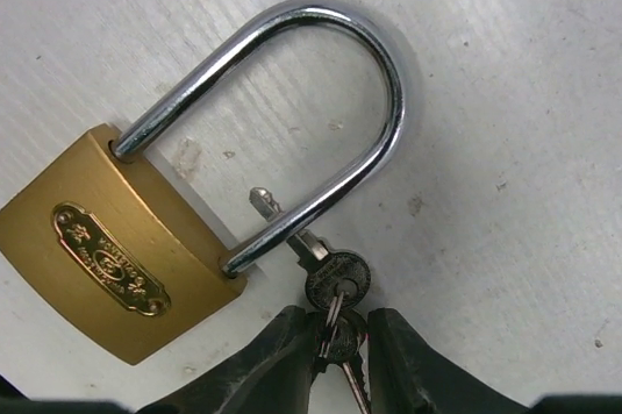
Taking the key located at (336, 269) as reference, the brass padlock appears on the left side in the photo.
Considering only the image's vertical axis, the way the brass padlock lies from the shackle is down.
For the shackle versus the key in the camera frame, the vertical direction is up.
